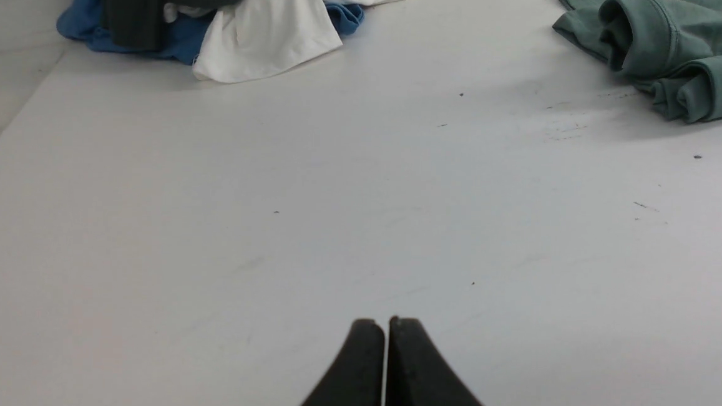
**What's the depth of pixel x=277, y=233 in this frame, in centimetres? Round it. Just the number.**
36

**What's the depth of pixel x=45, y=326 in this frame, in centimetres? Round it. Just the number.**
32

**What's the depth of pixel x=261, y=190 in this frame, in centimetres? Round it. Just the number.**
40

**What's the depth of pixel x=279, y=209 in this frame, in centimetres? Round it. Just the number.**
37

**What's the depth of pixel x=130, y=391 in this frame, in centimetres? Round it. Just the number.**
28

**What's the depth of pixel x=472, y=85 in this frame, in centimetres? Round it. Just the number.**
47

